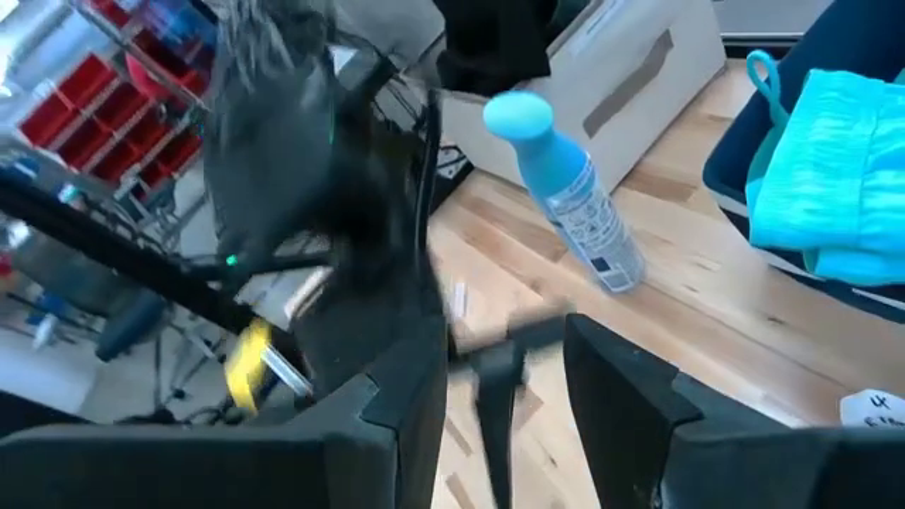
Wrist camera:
Is the turquoise garment at [827, 204] closer to the image's right edge than to its left edge? Answer: yes
Relative to the turquoise garment at [827, 204], is steering to the left a move toward or away from it? Answer: away from
